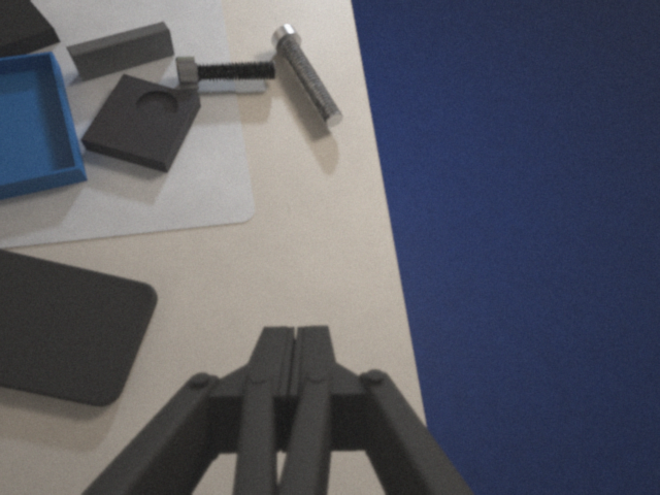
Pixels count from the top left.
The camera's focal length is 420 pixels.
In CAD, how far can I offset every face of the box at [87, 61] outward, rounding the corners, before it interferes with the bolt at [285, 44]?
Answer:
Approximately 8.3cm
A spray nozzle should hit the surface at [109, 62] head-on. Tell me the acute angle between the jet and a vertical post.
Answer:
Approximately 90°
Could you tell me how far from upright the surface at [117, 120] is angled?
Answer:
Approximately 90°
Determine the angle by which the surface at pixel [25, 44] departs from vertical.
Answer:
Approximately 1°
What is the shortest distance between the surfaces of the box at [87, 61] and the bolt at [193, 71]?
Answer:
Approximately 2.1cm
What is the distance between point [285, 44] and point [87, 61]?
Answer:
Approximately 15.6cm
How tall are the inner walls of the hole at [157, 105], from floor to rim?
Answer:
Approximately 0.3cm
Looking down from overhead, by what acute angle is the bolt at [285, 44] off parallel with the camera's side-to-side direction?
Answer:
Approximately 63°
